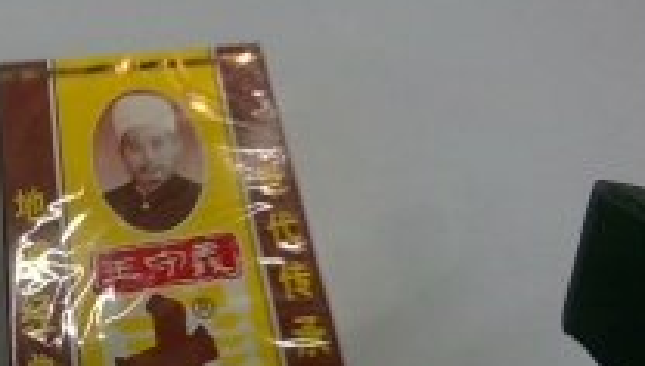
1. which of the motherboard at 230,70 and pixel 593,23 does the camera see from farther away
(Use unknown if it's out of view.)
unknown
2. I'd like the distance from the camera to the box at 193,324. [centimetres]
(Use unknown if it's out of view.)
11.7 cm
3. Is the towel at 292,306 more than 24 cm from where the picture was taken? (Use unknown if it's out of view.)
unknown
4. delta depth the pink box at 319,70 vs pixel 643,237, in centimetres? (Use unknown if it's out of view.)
unknown
